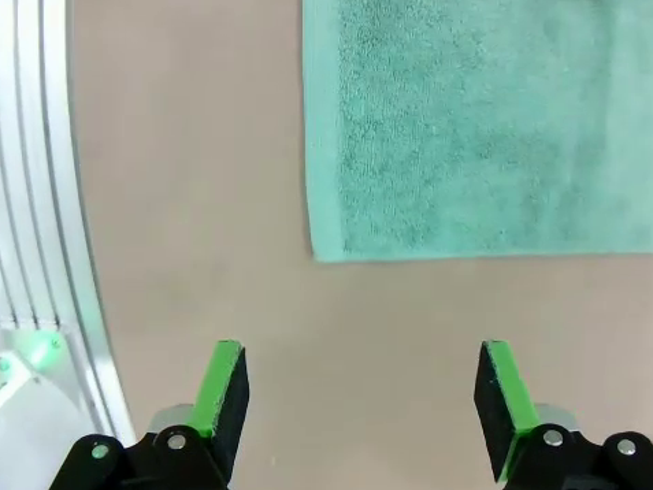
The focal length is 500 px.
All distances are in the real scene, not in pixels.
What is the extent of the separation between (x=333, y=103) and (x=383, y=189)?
0.182ft

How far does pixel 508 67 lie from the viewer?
24.8 cm

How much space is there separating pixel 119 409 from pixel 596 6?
572 mm

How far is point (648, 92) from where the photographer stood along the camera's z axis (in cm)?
24.9

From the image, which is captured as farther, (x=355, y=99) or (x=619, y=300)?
(x=619, y=300)

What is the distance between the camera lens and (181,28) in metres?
0.242

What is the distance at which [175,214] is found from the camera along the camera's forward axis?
0.279 m

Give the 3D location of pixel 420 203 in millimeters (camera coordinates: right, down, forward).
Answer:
(53, -23, 276)

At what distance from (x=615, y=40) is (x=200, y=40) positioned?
0.776 ft

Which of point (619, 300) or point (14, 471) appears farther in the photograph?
point (14, 471)

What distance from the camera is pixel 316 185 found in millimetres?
273

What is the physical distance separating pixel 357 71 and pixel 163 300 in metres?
0.179

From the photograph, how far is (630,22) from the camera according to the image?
234mm

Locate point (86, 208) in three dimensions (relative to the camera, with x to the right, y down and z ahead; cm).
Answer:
(-14.6, -2.1, 27.8)

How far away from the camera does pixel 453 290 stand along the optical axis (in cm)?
29.6

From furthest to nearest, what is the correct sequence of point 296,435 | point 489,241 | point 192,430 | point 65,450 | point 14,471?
point 65,450 → point 14,471 → point 296,435 → point 489,241 → point 192,430

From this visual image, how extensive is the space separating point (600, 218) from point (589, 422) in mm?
173

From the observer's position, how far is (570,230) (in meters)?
0.281

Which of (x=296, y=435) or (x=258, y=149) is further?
(x=296, y=435)

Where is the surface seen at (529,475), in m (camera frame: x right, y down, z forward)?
(0.040, 0.046, 0.086)

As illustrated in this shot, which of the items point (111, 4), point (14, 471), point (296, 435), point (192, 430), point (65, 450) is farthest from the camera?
point (65, 450)

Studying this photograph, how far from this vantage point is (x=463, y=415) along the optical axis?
0.330 m

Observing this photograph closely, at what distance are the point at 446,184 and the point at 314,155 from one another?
76 mm
